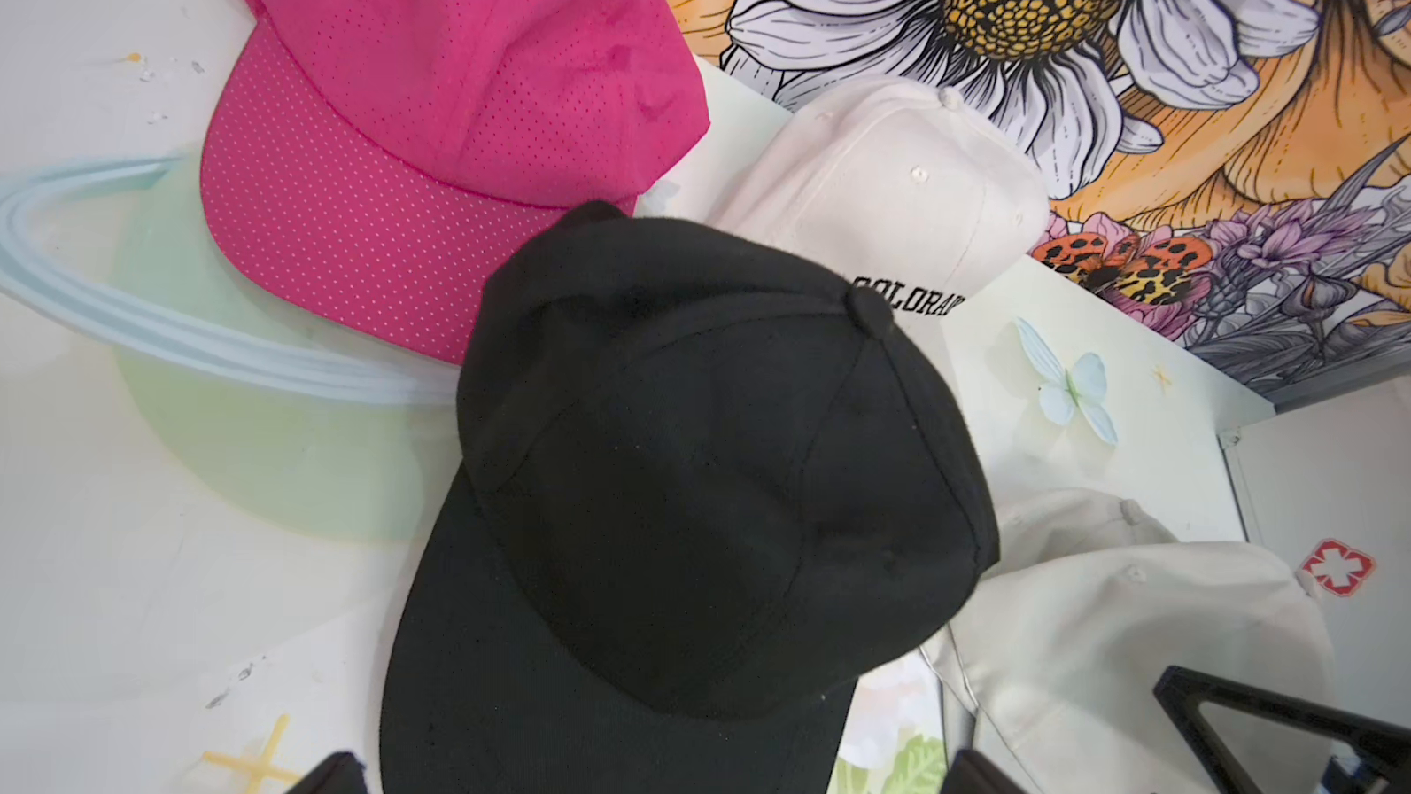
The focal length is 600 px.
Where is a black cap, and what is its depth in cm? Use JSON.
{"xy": [711, 527], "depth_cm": 15.5}
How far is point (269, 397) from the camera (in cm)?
22.7
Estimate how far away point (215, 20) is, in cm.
27.0
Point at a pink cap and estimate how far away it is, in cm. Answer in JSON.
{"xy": [463, 84], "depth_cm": 23.0}
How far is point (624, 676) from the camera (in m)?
0.193
